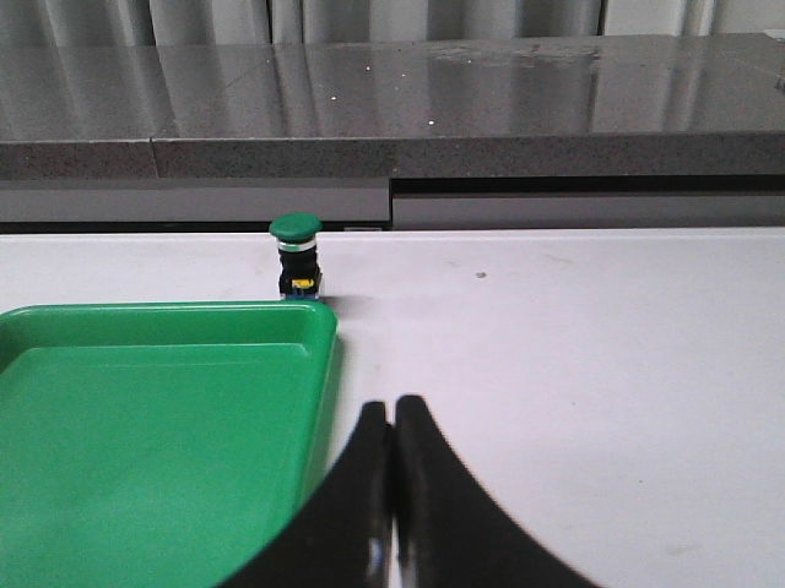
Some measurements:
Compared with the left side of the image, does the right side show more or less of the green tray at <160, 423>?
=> Less
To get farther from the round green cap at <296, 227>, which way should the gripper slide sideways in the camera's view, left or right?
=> Right
